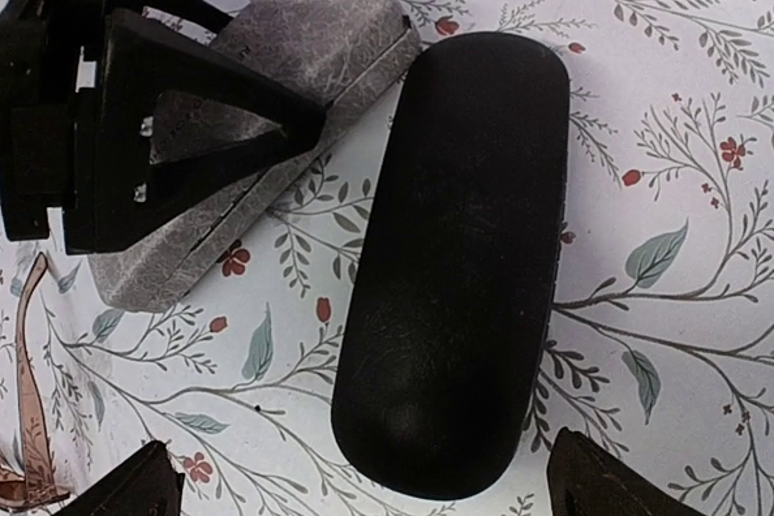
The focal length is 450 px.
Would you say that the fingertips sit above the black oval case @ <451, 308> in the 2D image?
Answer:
no
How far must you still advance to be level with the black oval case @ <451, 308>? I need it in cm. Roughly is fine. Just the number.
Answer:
4
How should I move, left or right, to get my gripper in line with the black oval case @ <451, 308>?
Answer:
right
